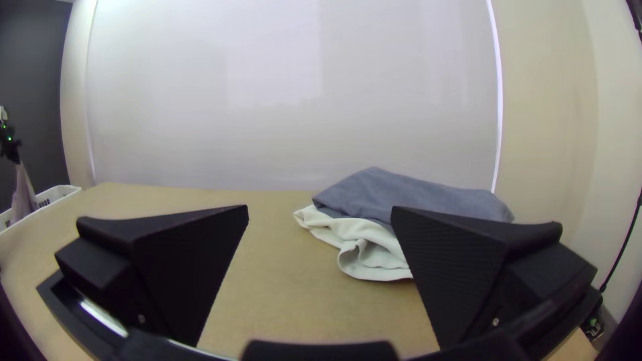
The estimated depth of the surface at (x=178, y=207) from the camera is 462 mm.
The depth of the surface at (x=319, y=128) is 649 mm.
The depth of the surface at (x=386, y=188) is 374 mm.
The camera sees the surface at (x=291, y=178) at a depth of 683 mm.
